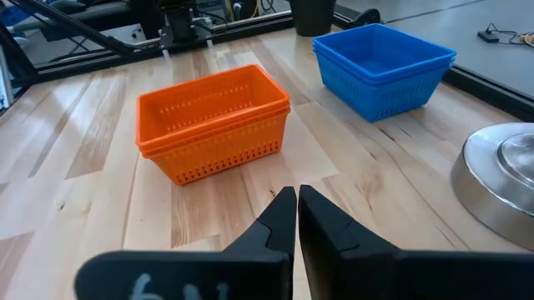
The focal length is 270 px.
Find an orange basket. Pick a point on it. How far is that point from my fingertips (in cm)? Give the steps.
Where the fingertips would meet: pixel (296, 199), depth ≈ 10.9 cm
Orange basket: pixel (229, 137), depth ≈ 27.6 cm
Ahead = object depth − fingertip depth = 27.6 − 10.9 = 16.7 cm
Right of the fingertips ≈ -5.2 cm
Down from the fingertips ≈ -3.5 cm
Distance = √(ahead² + right² + down²) = √(16.7² + (-5.2)² + (-3.5)²) = 17.8 cm
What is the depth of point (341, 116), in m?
0.359
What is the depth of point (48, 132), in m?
0.428
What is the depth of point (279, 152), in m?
0.318
